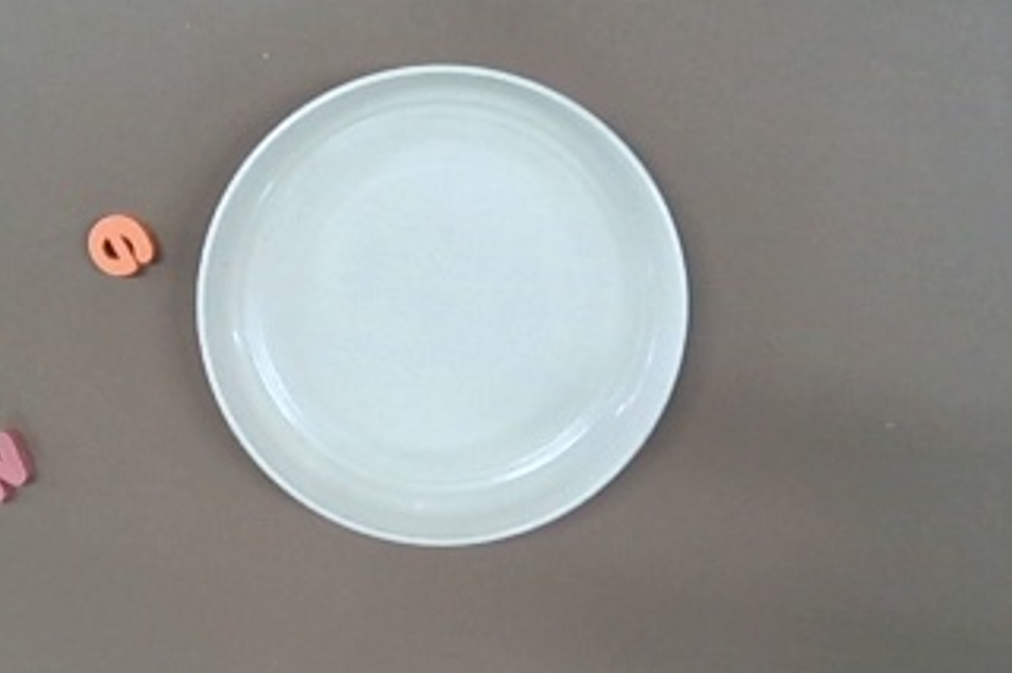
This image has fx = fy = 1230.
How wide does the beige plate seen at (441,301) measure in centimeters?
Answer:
Something like 20.0 centimeters.
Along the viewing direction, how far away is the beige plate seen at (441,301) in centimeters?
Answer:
Looks like 51.6 centimeters.
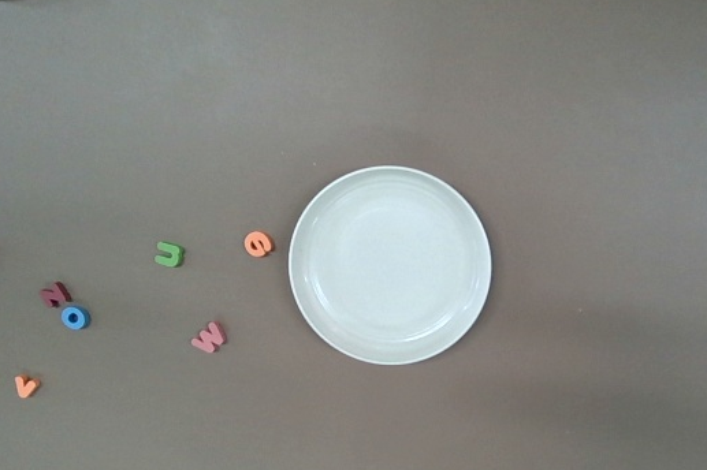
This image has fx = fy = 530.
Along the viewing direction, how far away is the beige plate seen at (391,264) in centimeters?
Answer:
Looks like 53.7 centimeters.
